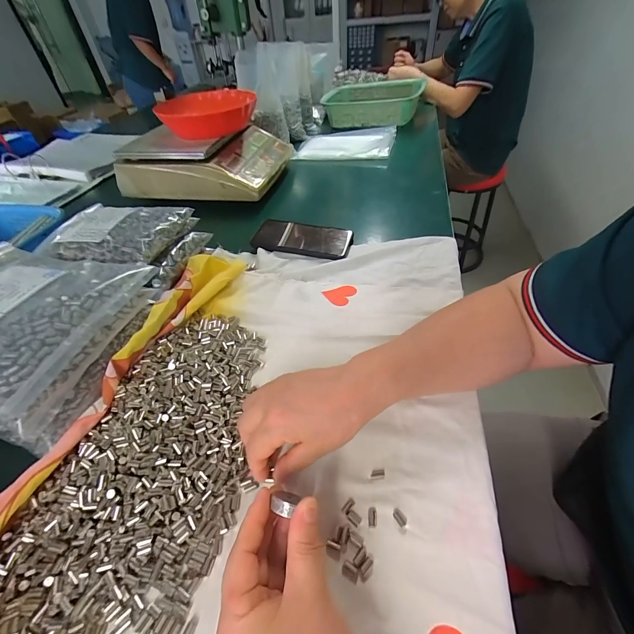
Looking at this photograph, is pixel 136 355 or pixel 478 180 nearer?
pixel 136 355

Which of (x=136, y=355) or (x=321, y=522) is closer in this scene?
(x=321, y=522)

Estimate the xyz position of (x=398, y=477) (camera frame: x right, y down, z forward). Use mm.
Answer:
(69, 136, 263)

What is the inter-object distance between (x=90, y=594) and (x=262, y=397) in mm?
179

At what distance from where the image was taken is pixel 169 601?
0.218m

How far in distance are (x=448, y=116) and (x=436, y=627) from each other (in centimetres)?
127.8

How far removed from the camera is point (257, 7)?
1.238m

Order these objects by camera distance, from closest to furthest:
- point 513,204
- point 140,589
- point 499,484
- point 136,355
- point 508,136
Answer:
point 140,589 < point 136,355 < point 499,484 < point 508,136 < point 513,204

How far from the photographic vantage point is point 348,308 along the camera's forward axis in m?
0.411

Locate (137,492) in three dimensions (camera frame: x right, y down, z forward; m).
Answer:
(-0.148, 0.144, 0.255)

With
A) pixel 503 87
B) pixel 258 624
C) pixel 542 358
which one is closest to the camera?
pixel 258 624

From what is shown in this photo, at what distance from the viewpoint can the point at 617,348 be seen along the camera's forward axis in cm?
22.8

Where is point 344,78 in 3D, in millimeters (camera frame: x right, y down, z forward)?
(112, -953, 1241)

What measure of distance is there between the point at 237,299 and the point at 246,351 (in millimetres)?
94

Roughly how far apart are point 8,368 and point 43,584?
0.161 m

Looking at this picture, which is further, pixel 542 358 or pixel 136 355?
pixel 136 355

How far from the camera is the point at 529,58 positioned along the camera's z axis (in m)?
1.080

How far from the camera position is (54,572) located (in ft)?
0.738

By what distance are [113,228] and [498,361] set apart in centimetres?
46.7

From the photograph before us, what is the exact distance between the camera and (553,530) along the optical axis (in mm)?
362

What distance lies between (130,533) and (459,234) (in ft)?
5.823

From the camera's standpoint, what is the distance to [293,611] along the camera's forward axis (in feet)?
0.535

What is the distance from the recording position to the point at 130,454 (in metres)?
0.270
